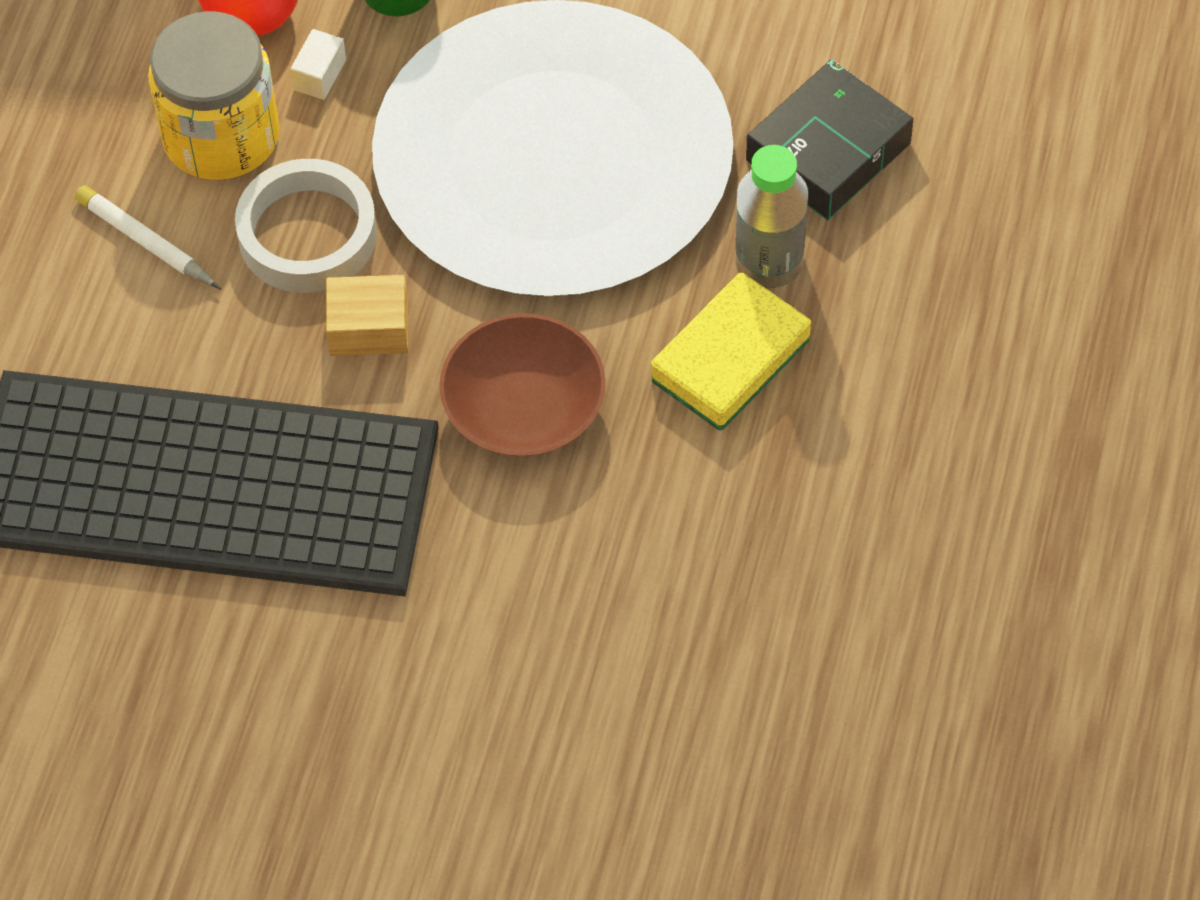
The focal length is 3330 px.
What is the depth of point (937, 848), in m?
2.098
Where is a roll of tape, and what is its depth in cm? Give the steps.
Location: (294, 182)
Edge pixels: (237, 235), (374, 216)
Apparent size = √((374 − 237)² + (235 − 216)²) = 138 px
True size ≈ 9.6 cm
Depth = focal length × true size / apparent size = 3330 × 9.6 / 138 = 231.7 cm
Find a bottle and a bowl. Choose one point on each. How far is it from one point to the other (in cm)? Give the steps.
Bottle: at (771, 219), depth ≈ 224.1 cm
Bowl: at (522, 384), depth ≈ 227.0 cm
Difference across the image ≈ 20.1 cm
Depth difference = 227.0 − 224.1 = 2.9 cm
Total distance = √(difference across the image² + depth difference²) = √(20.1² + 2.9²) = 20.3 cm
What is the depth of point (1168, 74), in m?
2.398
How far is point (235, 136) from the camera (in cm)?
231.9
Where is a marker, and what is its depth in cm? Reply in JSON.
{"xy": [142, 235], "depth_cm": 232.7}
